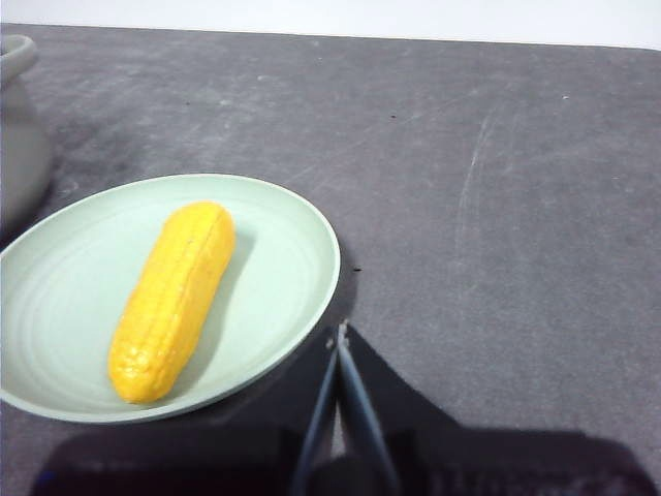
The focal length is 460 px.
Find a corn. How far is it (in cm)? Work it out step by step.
Position in the image: (157, 333)
Endpoints: (135, 286), (206, 317)
Size in the image = sqrt((206 - 135)^2 + (317 - 286)^2) = 77 px
True size: about 3.9 cm
Distance from the camera = focal length * true size / size in the image = 460 * 3.9 / 77 = 23.3 cm
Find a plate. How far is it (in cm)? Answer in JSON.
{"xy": [72, 269], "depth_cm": 29.4}
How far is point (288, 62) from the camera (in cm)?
62.4
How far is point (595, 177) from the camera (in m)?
0.389
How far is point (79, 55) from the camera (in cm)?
65.3
